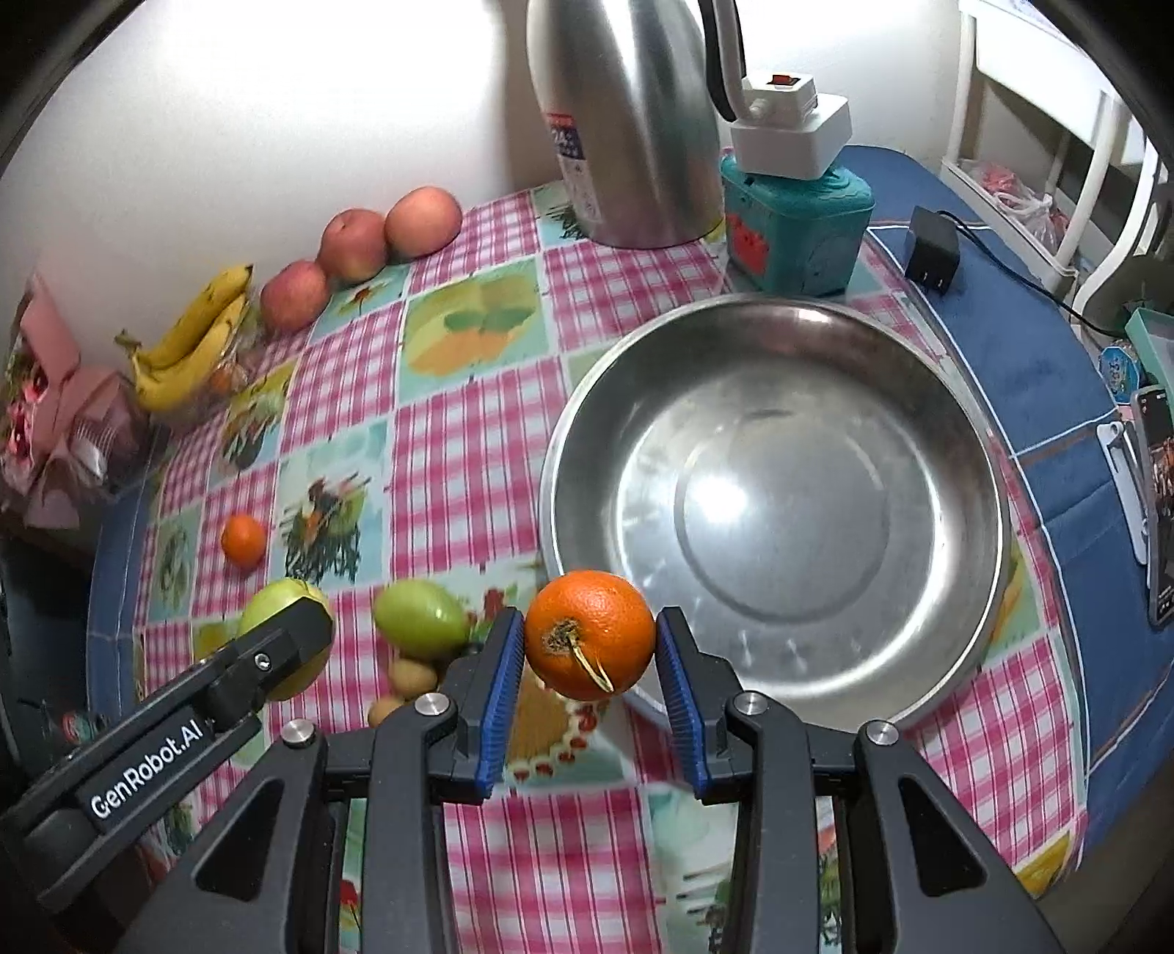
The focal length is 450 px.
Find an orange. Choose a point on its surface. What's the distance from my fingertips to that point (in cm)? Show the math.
Where the fingertips would meet: at (588, 628), depth ≈ 12.9 cm
Orange: at (588, 633), depth ≈ 10.8 cm
Ahead = object depth − fingertip depth = 10.8 − 12.9 = -2.1 cm
Right of the fingertips ≈ 0.0 cm
Down from the fingertips ≈ -0.5 cm
Distance = √(ahead² + right² + down²) = √((-2.1)² + 0.0² + (-0.5)²) = 2.2 cm
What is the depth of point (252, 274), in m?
0.37
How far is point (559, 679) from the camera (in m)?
0.11
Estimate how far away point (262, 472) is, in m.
0.31
